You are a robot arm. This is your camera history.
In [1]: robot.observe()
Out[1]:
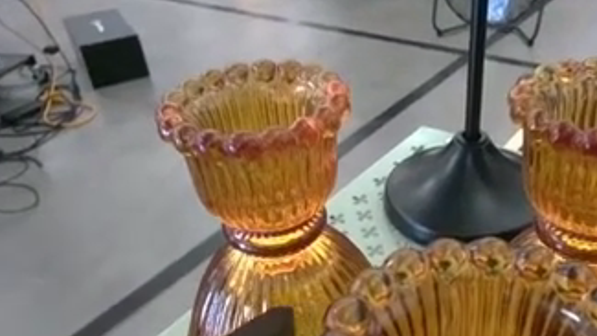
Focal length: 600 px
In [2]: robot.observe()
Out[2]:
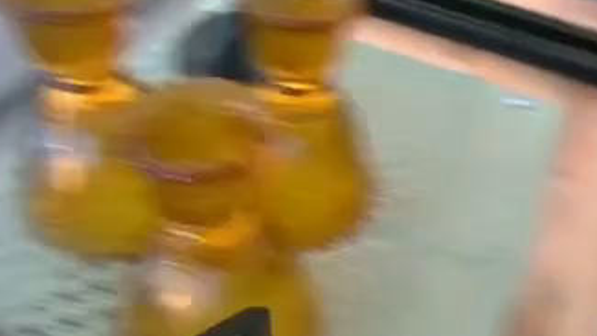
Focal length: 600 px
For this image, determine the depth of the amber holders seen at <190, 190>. 0.15m
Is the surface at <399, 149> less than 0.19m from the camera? No
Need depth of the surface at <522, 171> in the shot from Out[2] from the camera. 0.47m
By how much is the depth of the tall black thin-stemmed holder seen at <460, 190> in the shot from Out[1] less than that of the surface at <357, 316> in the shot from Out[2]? 0.15m
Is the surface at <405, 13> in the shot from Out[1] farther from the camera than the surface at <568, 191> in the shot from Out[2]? Yes
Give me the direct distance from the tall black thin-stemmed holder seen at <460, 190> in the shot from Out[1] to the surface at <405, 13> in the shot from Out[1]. 3.48m
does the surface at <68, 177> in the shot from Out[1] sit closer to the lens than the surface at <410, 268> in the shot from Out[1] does No
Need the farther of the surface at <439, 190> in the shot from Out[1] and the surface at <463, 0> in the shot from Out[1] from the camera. The surface at <463, 0> in the shot from Out[1]
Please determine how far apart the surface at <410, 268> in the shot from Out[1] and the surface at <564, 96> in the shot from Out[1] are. 0.06m
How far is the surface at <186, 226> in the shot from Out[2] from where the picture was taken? 0.16m
